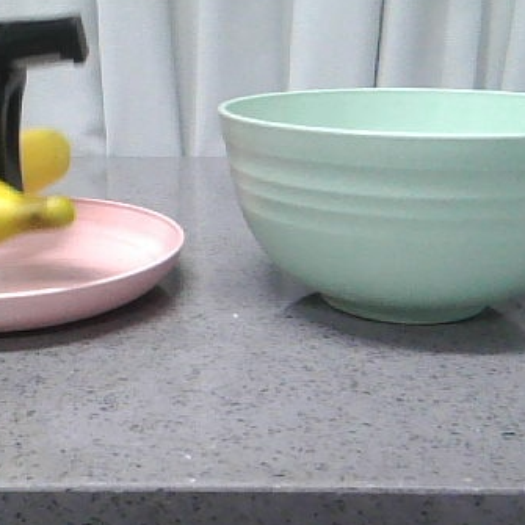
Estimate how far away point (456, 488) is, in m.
0.250
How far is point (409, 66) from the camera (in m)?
0.798
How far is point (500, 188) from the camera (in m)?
0.300
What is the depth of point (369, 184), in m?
0.305
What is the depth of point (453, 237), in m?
0.311
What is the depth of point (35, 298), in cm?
33.6
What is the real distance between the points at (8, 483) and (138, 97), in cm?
64.2
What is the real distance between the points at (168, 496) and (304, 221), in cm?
14.4
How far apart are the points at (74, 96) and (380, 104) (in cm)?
44.1
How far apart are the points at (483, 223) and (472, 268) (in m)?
0.022
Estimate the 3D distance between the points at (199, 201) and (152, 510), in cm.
64.7
